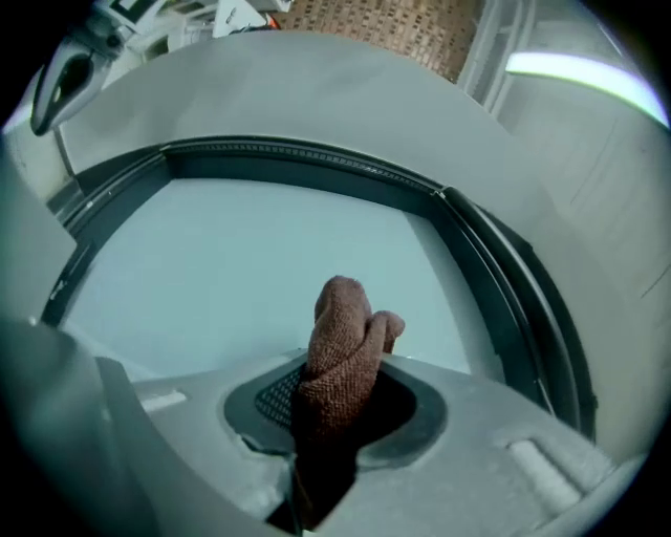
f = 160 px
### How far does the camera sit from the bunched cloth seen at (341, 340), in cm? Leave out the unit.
7.7

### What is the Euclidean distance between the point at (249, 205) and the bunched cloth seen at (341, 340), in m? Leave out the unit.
0.301

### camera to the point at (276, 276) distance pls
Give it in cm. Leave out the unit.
19.1

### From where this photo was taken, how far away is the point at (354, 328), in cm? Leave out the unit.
8.1

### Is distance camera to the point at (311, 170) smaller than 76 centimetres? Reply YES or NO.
YES

